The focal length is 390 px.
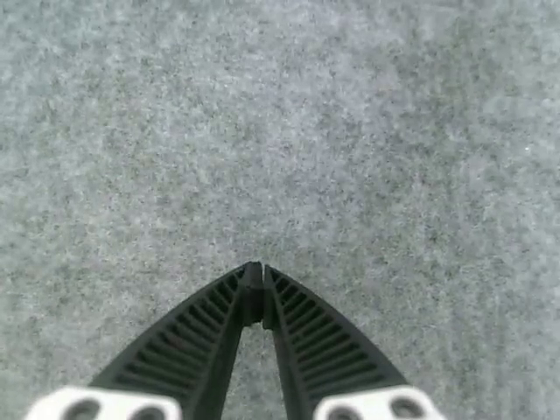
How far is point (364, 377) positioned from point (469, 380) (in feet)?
0.25

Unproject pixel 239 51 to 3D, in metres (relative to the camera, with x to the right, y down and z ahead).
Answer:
(-0.018, -0.060, 0.149)

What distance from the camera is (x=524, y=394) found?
5.29 inches

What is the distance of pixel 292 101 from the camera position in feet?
0.48

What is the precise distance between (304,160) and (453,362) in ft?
0.29

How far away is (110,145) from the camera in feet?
0.48

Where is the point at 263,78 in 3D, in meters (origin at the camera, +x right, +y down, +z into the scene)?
(-0.009, -0.049, 0.148)

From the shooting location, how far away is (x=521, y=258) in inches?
5.48

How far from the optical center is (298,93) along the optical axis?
147 millimetres

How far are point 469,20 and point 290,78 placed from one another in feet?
0.23

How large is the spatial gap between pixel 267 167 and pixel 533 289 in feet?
0.34

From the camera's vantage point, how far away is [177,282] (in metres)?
0.14

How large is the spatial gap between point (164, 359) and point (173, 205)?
7.0 centimetres

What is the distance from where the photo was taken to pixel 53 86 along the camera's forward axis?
148 millimetres

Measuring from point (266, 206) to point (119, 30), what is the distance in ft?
0.29

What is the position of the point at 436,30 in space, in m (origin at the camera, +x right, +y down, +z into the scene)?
(0.055, -0.068, 0.149)

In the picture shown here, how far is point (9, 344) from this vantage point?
0.14 metres

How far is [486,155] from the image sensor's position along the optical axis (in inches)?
5.64
